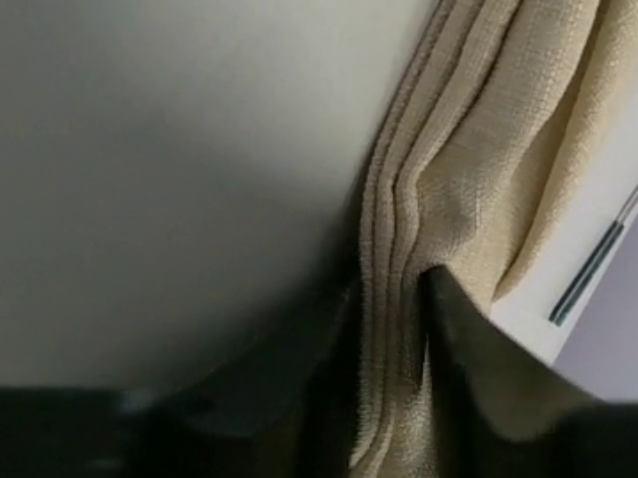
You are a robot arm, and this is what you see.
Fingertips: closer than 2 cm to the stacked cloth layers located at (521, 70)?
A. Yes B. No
B
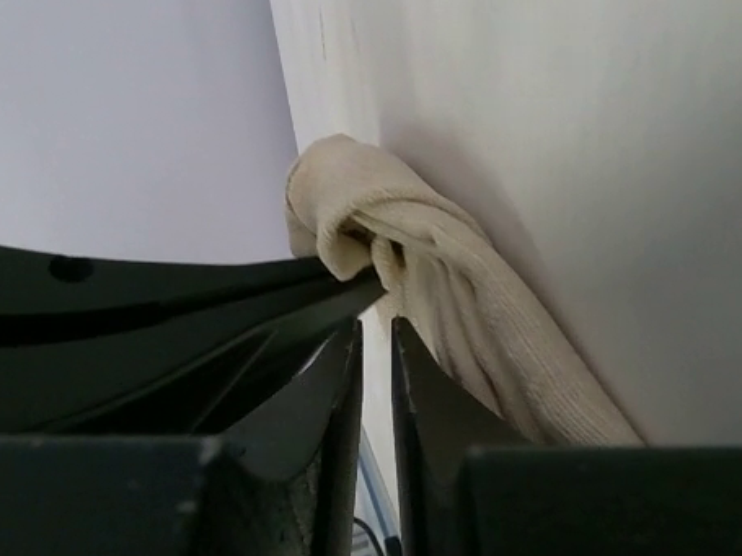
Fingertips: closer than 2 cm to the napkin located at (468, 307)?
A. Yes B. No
B
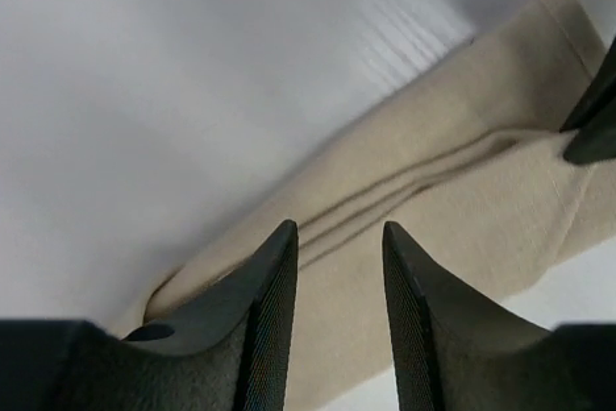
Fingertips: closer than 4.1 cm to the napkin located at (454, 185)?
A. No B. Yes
A
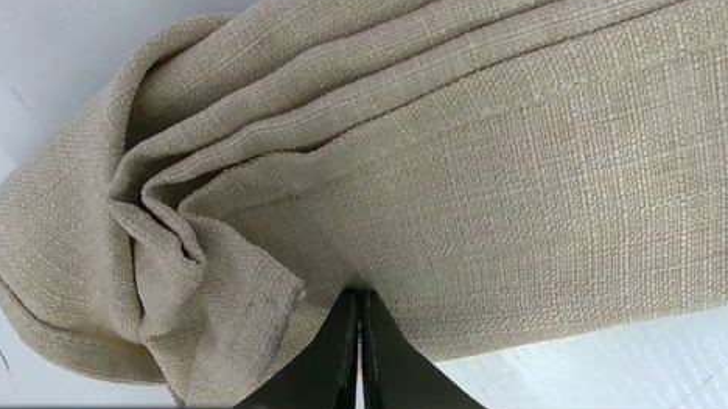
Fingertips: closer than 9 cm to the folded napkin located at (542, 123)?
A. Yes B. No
A
